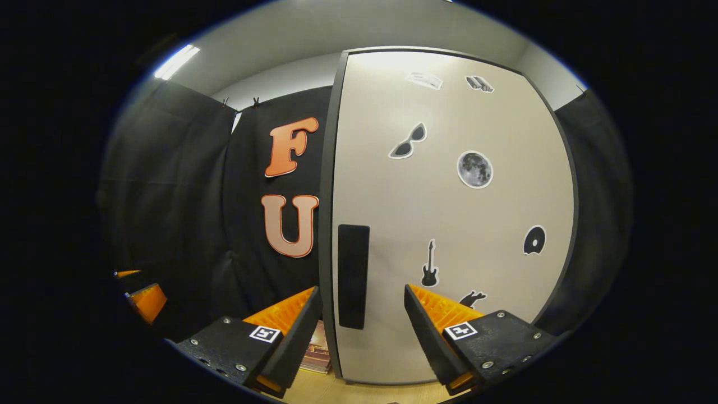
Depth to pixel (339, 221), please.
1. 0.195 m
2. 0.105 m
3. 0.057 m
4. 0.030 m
1
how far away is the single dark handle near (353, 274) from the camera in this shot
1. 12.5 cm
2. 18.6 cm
2
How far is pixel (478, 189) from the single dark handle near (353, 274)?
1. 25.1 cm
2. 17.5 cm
2
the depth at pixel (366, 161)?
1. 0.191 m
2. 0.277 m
1
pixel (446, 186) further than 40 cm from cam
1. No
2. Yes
1
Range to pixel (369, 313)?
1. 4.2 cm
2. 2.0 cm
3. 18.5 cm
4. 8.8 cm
3
